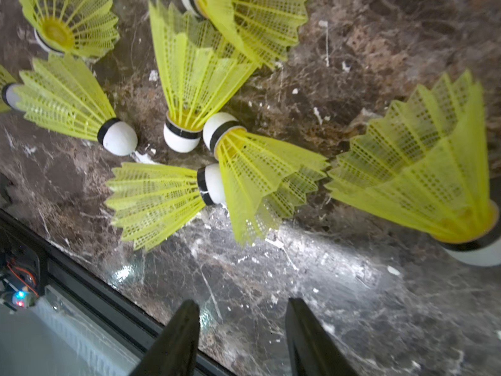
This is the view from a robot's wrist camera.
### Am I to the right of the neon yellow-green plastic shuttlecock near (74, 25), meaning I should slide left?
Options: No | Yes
Yes

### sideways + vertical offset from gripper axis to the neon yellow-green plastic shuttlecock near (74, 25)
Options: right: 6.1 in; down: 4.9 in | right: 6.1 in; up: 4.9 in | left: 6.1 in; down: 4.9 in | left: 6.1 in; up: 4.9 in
left: 6.1 in; up: 4.9 in

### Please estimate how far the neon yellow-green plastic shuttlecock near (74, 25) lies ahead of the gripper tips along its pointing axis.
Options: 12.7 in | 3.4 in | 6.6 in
6.6 in

